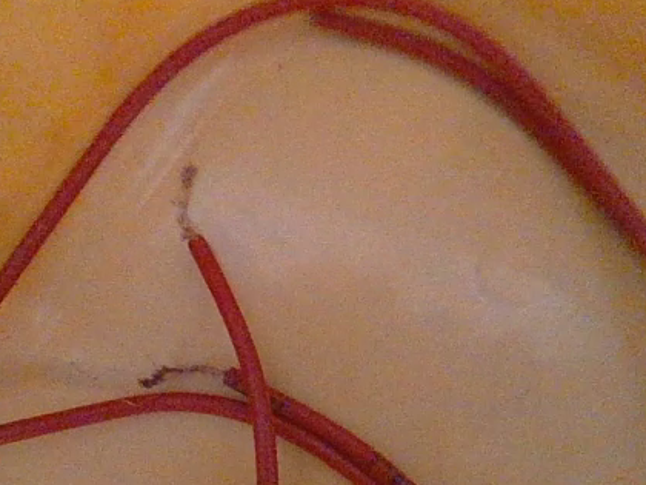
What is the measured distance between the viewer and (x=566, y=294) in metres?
0.105

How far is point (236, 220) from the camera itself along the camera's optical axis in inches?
4.05

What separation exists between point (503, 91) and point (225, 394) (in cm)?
6.9

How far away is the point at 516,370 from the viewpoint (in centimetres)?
10.3

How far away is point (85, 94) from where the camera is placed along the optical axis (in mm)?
92

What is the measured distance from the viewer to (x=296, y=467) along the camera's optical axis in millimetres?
99

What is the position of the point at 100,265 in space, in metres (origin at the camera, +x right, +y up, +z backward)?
(-0.038, -0.004, -0.100)

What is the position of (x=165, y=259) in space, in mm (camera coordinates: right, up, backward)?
(-27, -3, -101)

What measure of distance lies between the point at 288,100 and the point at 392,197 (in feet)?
0.079

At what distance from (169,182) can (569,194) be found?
0.221 feet

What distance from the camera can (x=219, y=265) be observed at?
0.330ft

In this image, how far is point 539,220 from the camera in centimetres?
10.6

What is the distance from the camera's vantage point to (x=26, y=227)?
3.78 inches

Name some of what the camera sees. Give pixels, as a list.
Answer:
- red cable (231,307)

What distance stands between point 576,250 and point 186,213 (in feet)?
0.215
